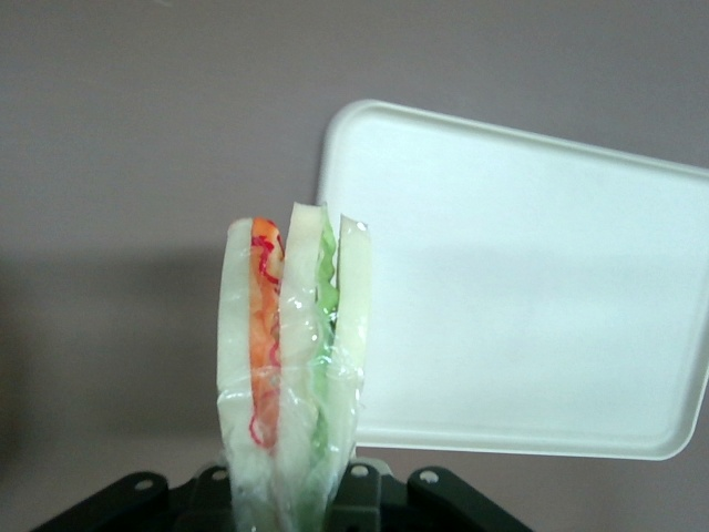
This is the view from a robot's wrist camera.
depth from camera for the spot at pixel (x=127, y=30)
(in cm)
about 29.6 centimetres
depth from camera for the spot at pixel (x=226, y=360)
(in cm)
about 11.5 centimetres
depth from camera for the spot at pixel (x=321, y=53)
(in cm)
about 31.9 centimetres
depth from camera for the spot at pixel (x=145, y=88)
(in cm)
about 30.2 centimetres
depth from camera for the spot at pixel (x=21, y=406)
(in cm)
about 31.3 centimetres
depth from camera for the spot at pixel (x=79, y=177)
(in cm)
about 30.2 centimetres
